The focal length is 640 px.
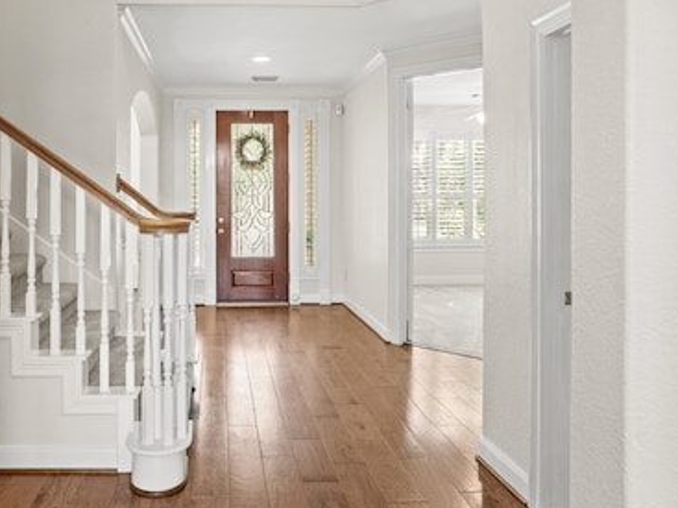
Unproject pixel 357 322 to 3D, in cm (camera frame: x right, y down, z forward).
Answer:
(16, 66, 646)

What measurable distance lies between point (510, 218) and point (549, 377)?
2.26 ft

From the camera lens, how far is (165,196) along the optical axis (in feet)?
22.6

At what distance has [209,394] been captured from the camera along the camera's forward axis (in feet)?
13.3

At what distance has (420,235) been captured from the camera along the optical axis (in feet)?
31.6

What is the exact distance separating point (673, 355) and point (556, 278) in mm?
1093

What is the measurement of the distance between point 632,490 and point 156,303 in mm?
1852

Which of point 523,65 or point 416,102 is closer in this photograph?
point 523,65

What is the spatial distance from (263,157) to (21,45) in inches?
147

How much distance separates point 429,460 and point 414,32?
3102 millimetres

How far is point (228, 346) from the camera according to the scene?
536cm

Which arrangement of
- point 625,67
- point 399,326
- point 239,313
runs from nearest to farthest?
point 625,67
point 399,326
point 239,313

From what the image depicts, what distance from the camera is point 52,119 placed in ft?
11.9

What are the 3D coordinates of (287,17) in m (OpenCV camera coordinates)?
(-0.36, -1.64, 4.29)

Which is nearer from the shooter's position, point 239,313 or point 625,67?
point 625,67

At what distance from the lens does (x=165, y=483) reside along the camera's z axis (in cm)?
269

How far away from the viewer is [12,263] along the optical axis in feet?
11.2

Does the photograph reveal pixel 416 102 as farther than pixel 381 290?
Yes

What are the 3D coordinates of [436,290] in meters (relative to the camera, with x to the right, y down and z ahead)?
(1.29, 0.48, 9.06)

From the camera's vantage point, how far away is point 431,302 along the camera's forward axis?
8030mm

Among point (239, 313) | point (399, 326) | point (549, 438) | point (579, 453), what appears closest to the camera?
point (579, 453)

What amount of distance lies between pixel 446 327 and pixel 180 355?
4.06 metres

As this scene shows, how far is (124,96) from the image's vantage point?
13.6ft
